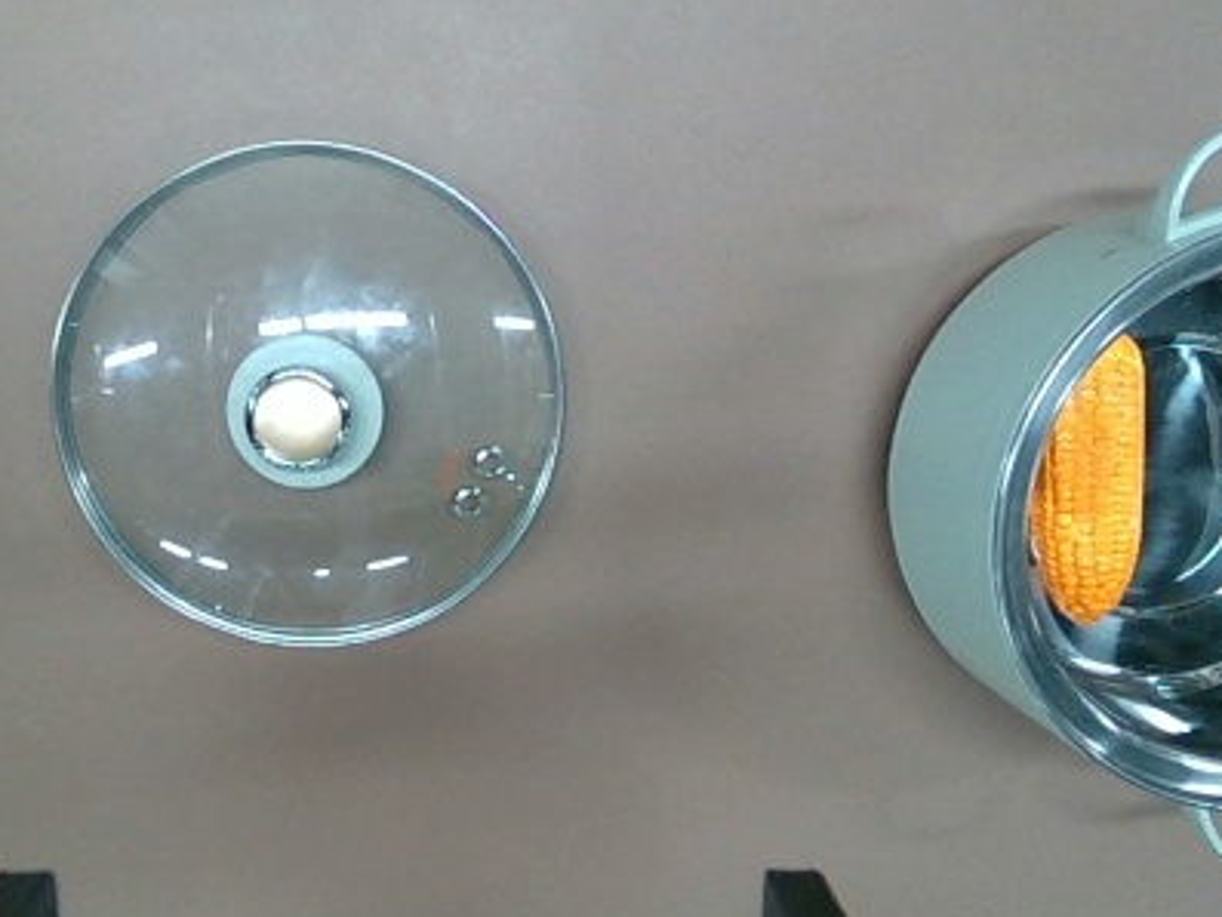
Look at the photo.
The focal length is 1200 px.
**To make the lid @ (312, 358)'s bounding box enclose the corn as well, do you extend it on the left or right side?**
Right.

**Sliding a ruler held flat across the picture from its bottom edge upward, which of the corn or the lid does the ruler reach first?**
The corn.

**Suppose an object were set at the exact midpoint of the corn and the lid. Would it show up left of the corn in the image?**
Yes.

